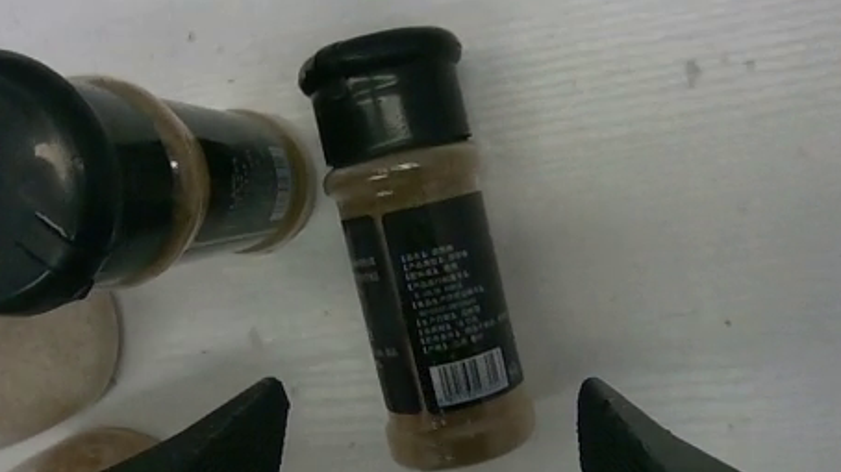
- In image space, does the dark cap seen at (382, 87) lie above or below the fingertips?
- The dark cap seen at (382, 87) appears above the fingertips in the image.
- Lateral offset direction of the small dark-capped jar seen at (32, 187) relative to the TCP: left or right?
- I'd say left.
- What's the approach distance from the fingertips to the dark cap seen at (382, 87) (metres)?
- 0.066m along the approach axis.
